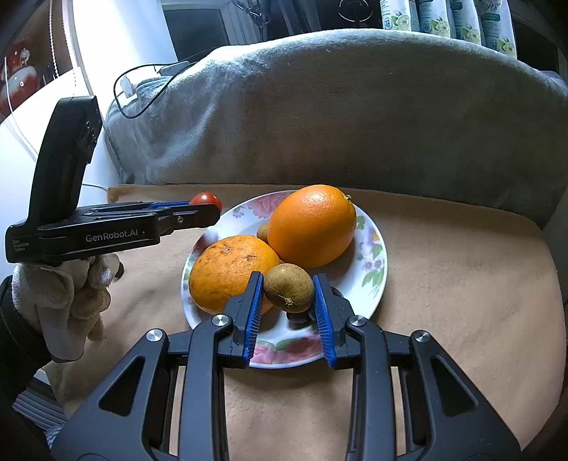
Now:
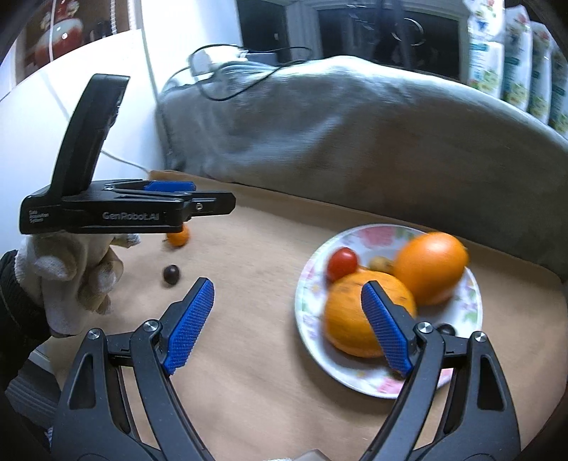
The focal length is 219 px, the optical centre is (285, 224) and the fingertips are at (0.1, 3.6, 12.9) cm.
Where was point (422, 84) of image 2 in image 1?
[275, 47]
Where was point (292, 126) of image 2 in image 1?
[188, 123]
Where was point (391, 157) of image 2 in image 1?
[264, 126]
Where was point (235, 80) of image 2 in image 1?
[145, 96]
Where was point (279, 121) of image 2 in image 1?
[180, 122]
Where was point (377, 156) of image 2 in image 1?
[251, 128]
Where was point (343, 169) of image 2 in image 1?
[229, 149]
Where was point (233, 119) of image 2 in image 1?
[151, 129]
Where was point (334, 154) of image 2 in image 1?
[218, 138]
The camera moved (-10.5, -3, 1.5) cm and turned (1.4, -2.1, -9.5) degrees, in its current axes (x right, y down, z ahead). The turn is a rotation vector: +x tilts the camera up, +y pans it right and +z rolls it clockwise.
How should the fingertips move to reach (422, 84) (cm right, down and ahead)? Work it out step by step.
Same point in image 1: (275, 47)
Lens distortion: too large to triangulate
Depth ≈ 14.5 cm
Right of the camera ≈ 13.0 cm
Down from the camera ≈ -13.3 cm
Offset = (right, down, depth) - fingertips = (13.0, -13.3, 14.5) - (0.1, 3.6, 12.9) = (12.9, -16.9, 1.6) cm
Is that point where the fingertips would close? no
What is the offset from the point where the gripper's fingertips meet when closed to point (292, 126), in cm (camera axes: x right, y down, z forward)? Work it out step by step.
Same point in image 1: (188, 123)
Lens distortion: too large to triangulate
Depth ≈ 24.1 cm
Right of the camera ≈ 0.8 cm
Down from the camera ≈ -11.6 cm
Offset = (right, down, depth) - fingertips = (0.8, -11.6, 24.1) - (0.1, 3.6, 12.9) = (0.7, -15.2, 11.2) cm
Is that point where the fingertips would close? no
